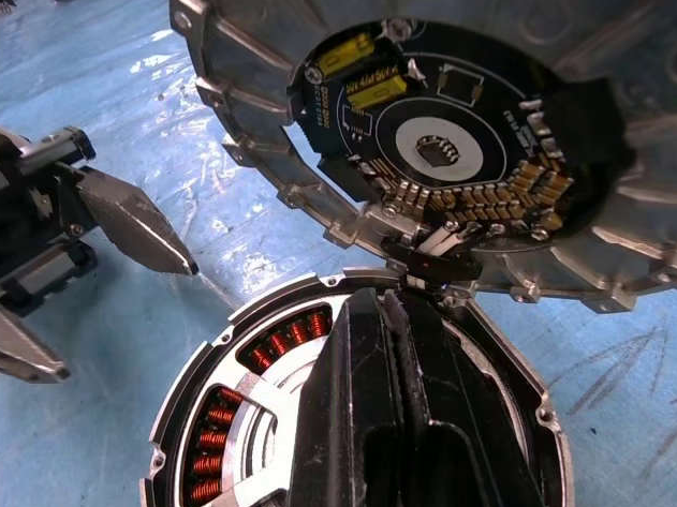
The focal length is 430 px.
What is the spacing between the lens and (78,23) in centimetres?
51.2

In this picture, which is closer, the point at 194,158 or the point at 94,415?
the point at 94,415

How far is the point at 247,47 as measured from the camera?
0.067 metres

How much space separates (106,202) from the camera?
138 mm

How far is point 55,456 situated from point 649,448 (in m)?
0.186

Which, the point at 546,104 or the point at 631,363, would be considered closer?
the point at 546,104

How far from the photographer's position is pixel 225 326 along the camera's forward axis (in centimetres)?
16.8

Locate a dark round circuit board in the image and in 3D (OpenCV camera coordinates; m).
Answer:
(445,143), at (0.019, -0.019, 0.075)

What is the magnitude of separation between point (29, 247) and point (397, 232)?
0.141m

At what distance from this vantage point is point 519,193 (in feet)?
0.243

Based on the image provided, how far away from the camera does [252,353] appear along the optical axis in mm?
113

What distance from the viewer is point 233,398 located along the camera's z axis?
10.8cm

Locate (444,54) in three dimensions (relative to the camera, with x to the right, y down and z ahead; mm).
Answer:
(15, -29, 62)

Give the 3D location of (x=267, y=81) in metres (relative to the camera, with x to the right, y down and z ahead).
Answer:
(-0.012, -0.030, 0.073)

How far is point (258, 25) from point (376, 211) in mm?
50

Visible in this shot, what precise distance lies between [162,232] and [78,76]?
36.8 cm

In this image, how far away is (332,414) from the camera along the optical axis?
0.060 meters

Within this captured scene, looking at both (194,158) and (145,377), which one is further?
(194,158)
